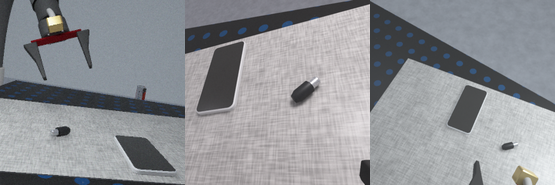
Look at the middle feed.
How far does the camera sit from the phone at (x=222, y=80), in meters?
About 0.281 meters
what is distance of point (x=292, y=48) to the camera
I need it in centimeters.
About 27.9 centimeters
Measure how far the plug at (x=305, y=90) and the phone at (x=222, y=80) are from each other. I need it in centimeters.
About 14.2 centimeters
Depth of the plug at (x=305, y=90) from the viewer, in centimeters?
About 21.1 centimeters
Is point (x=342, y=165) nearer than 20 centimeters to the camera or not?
Yes
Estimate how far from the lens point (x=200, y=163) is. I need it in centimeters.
About 22.2 centimeters
